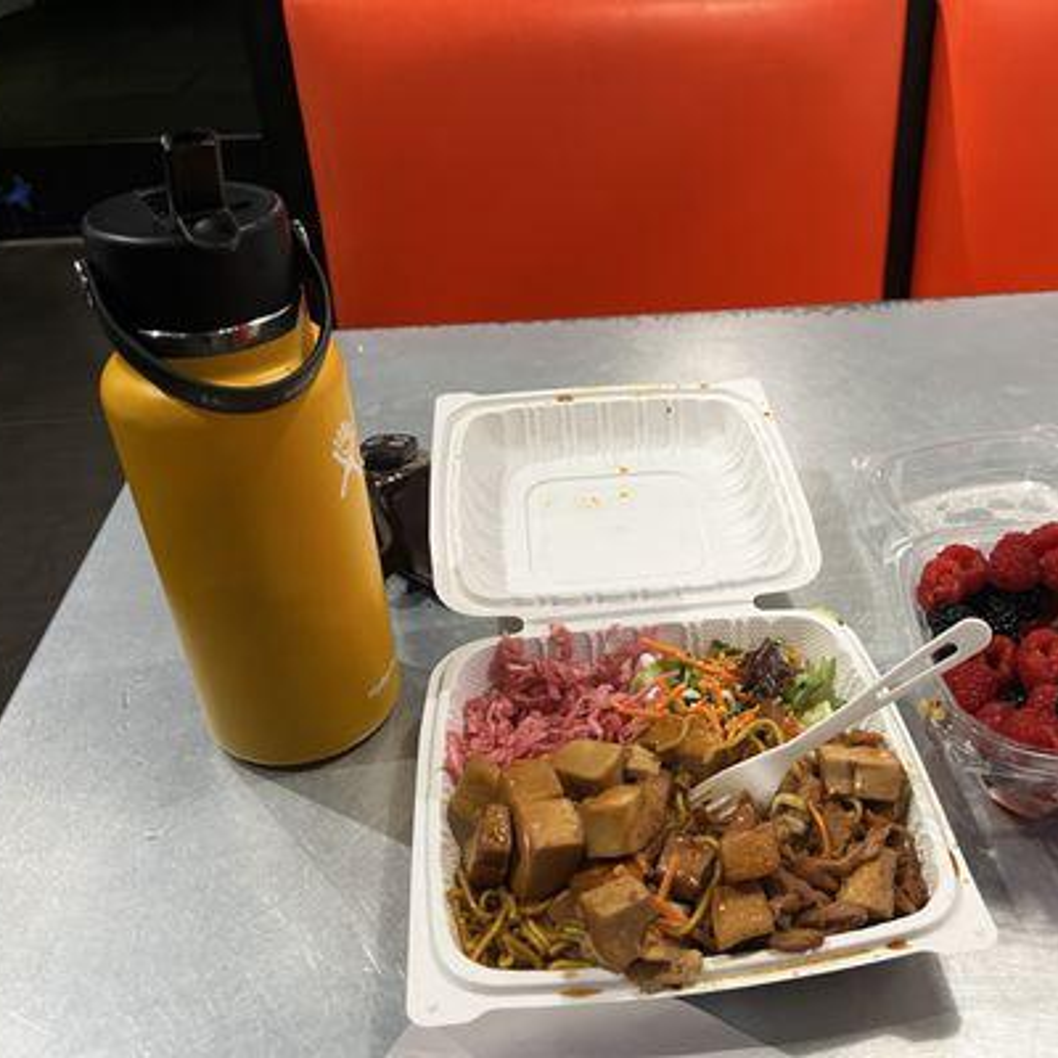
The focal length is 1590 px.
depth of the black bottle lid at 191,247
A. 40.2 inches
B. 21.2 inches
B.
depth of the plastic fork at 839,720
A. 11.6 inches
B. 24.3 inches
B.
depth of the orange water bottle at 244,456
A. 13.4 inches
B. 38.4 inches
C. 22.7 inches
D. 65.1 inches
C.
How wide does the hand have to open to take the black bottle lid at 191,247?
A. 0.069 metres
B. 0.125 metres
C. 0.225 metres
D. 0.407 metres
A.
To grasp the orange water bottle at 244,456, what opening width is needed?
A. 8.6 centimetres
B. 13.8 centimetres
A.
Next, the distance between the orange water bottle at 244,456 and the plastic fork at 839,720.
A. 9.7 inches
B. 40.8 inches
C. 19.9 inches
A.
